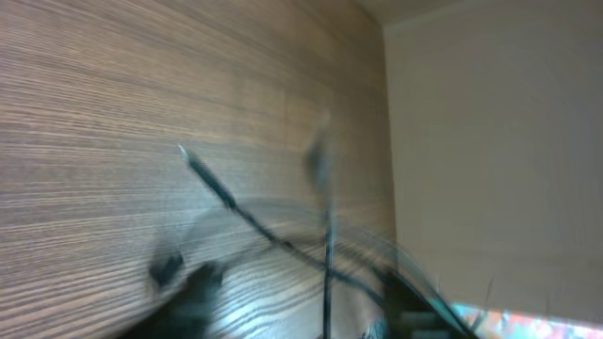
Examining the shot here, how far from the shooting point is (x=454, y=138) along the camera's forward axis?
0.800 m

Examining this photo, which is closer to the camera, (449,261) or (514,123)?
(514,123)

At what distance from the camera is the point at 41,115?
0.836 ft

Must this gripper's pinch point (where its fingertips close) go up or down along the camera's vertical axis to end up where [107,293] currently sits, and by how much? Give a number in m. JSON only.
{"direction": "down", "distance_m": 0.083}

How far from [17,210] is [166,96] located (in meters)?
0.172

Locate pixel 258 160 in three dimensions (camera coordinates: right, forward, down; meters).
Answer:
(-0.065, 0.457, -0.015)

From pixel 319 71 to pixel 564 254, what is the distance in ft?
2.185

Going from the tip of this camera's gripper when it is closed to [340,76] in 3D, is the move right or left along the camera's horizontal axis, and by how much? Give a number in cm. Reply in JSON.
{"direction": "right", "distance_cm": 8.6}

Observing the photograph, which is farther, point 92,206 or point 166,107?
point 166,107

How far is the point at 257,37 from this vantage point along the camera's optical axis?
472 mm

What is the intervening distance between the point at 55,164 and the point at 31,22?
4.74 inches

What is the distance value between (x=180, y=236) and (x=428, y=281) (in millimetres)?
725

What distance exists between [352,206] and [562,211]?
46.4 centimetres

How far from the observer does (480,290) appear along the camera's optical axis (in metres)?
0.760

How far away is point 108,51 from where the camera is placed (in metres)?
0.299

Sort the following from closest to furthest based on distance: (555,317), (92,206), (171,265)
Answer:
(92,206) < (171,265) < (555,317)

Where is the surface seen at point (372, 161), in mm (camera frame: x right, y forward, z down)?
(179, 778, -23)

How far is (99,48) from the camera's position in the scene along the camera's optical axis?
29.3 cm

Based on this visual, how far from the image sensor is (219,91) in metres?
0.405

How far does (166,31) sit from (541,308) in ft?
2.985

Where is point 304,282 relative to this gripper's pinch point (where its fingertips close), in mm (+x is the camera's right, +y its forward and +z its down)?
(6, 432, 161)

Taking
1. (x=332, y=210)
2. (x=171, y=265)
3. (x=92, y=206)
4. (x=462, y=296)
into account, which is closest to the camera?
(x=92, y=206)

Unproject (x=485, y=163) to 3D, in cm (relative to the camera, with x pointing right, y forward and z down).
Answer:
(45.9, 75.7, -1.7)

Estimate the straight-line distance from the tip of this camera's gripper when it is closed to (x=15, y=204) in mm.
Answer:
267

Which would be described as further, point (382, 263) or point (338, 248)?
point (382, 263)

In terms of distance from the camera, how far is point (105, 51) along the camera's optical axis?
0.977ft

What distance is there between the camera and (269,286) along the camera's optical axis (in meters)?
0.459
